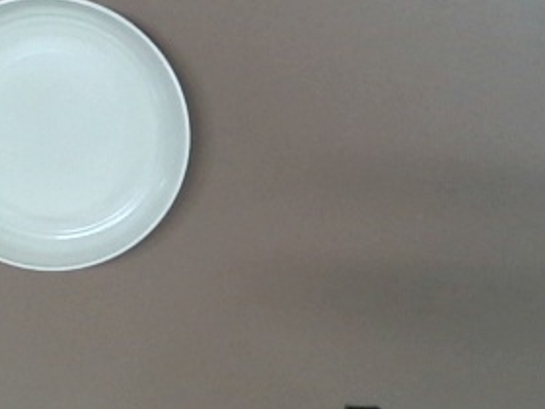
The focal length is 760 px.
Prompt: what is distance of pixel (296, 263) to the camera
Response: 58.8 cm.

Prompt: Can you tell how far pixel (109, 59) is from the camera?
Response: 51.9 cm.

Prompt: Distance of pixel (63, 343) from camera < 100 cm? Return a boolean.
Response: True

Prompt: Given 20 cm, is pixel (544, 104) nearer the camera than that? Return a boolean.
Response: False

